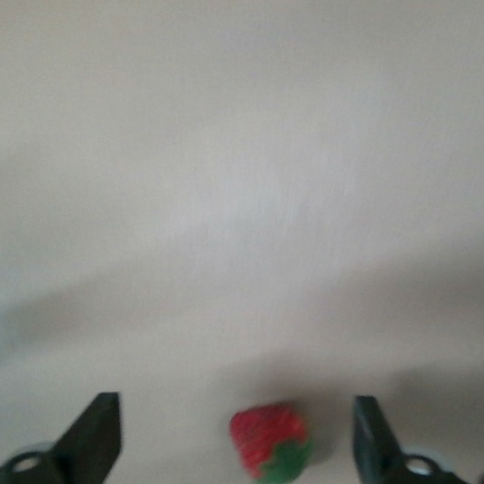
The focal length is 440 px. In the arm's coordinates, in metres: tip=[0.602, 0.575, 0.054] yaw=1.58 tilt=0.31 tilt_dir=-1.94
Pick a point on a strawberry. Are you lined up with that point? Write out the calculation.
Strawberry: pixel (269, 434)
Where the gripper would land: (278, 371)
Error right in the image: about 0.000 m
Error up in the image: about -0.023 m
Image right, in the arm's axes = (cos(yaw), sin(yaw)) = (cos(1.58), sin(1.58)) = (-0.009, 1.000)
Image up, in the arm's axes = (-sin(yaw), cos(yaw)) = (-1.000, -0.009)
Move = error right * image right + error up * image up = 0.000 * (-0.009, 1.000) + (-0.023) * (-1.000, -0.009) = (0.023, 0.000) m
Goal = tip + move = (0.602, 0.575) + (0.023, 0.000) = (0.625, 0.575) m
Length of the move = sqrt(0.023^2 + 0.000^2) = 0.023 m
Lined up (within 0.02 m)? 0.023 >= 0.02, so no
